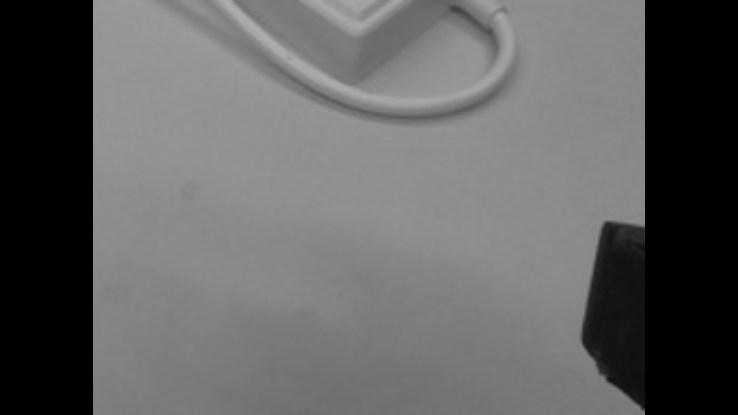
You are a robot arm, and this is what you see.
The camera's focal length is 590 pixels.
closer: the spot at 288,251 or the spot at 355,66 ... spot at 288,251
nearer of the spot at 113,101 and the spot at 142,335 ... spot at 142,335
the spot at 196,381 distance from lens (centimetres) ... 16
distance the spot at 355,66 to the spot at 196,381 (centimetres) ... 12
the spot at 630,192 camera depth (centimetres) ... 22
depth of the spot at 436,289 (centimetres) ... 18
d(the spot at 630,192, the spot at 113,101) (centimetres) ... 18
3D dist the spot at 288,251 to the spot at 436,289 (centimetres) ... 5
